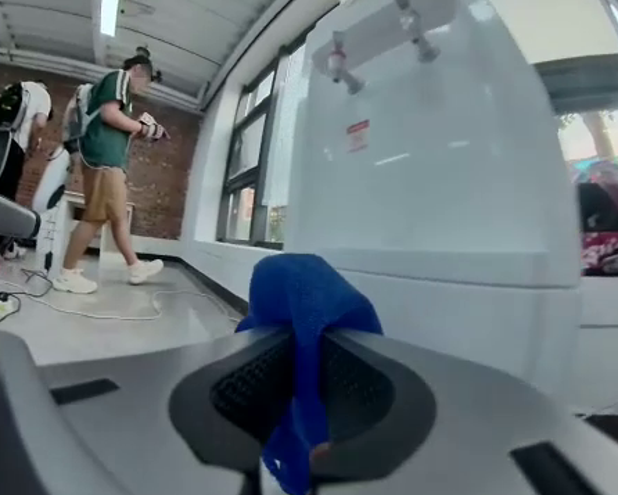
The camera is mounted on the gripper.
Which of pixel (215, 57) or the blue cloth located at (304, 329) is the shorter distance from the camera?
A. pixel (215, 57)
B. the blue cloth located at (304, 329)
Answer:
B
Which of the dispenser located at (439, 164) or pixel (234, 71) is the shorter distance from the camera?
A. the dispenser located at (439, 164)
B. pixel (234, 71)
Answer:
A
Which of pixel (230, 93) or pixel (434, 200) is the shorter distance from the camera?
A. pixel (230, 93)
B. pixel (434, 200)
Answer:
B
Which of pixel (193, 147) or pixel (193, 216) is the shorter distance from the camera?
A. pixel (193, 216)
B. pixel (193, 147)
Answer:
A
